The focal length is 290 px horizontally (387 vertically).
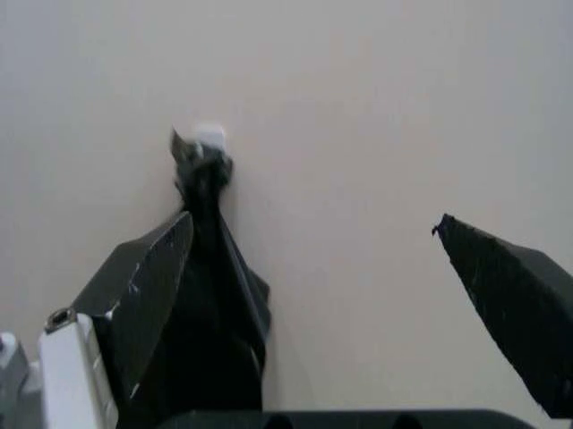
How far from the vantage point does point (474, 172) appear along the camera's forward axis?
1.246 feet

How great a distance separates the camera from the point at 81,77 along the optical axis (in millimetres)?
483

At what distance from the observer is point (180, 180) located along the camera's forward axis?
16.08 inches

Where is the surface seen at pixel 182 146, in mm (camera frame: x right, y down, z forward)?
(-147, -78, 422)

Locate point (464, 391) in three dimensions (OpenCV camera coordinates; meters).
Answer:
(0.235, 0.169, 0.372)

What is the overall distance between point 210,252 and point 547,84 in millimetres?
470

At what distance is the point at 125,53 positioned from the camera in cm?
47.2

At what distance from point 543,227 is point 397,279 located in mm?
186

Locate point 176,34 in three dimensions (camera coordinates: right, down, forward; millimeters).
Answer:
(-169, -219, 459)

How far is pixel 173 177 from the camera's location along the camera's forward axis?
1.489 feet

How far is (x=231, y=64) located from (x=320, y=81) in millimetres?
138

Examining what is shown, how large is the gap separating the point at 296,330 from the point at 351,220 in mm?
139

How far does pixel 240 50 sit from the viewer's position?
1.448 ft

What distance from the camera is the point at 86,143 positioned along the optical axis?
47.8 cm

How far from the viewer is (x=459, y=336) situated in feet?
1.232

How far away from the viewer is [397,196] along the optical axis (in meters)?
0.396

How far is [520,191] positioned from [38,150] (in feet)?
2.415

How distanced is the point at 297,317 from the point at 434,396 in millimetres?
195
